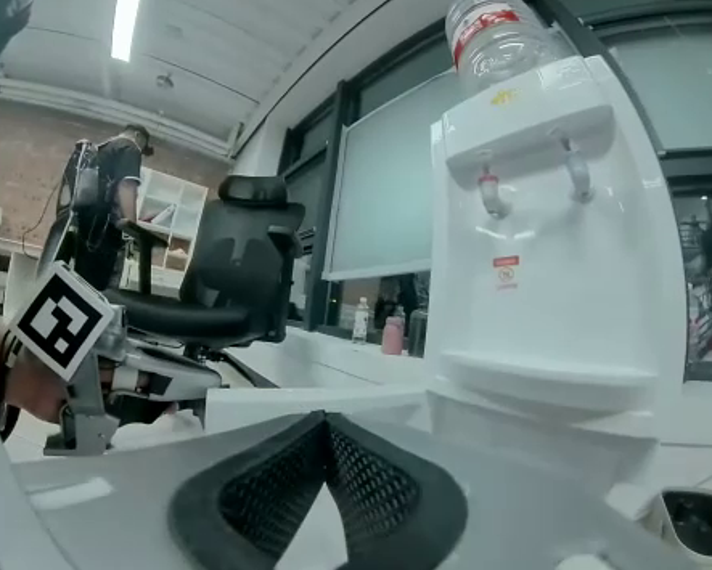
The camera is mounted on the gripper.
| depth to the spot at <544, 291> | 9.8 inches |
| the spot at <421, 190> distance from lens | 46.5 inches |
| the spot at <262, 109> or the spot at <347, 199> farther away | The spot at <262, 109> |
